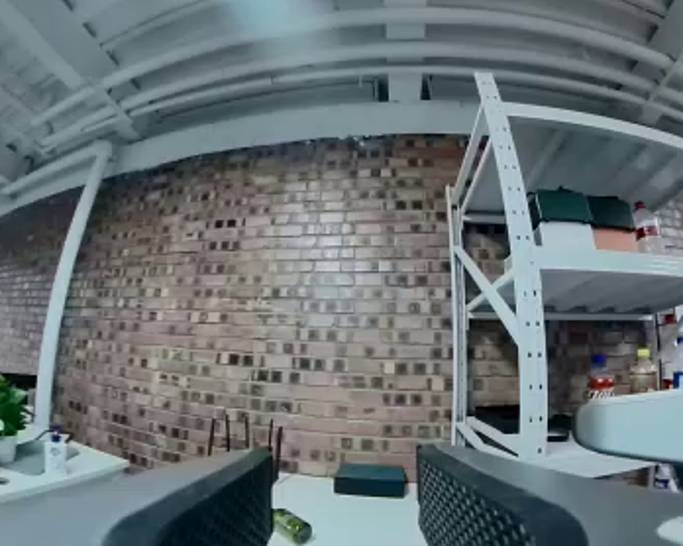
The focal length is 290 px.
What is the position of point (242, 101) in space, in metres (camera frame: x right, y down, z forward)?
(-0.667, -1.174, 1.851)

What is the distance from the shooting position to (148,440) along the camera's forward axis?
44.47 inches

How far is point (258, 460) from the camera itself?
0.096m

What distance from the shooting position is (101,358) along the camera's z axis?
1.314 metres

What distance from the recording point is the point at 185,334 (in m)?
1.278

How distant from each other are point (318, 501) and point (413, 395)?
0.516m

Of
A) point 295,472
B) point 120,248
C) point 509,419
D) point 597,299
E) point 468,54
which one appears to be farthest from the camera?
point 120,248

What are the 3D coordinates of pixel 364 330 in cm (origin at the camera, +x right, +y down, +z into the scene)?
(9.1, 23.2, 117.0)

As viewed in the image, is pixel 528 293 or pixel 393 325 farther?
pixel 393 325

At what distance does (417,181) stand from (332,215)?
43.1 centimetres

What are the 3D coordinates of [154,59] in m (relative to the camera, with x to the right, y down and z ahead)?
(-0.924, -1.082, 1.196)

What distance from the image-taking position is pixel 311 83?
1.798 metres

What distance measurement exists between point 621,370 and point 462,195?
105.3 centimetres

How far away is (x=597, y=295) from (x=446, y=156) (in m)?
0.953

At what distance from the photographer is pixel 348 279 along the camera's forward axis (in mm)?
1253

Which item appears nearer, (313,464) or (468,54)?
(313,464)

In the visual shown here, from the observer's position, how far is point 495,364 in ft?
3.436

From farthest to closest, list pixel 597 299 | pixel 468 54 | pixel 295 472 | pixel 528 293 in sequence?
1. pixel 468 54
2. pixel 295 472
3. pixel 597 299
4. pixel 528 293

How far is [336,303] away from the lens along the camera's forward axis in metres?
1.226

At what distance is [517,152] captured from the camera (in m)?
0.856

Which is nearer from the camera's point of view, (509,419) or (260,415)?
(509,419)

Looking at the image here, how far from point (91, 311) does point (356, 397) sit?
1574 mm

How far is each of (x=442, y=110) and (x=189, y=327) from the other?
5.628 feet
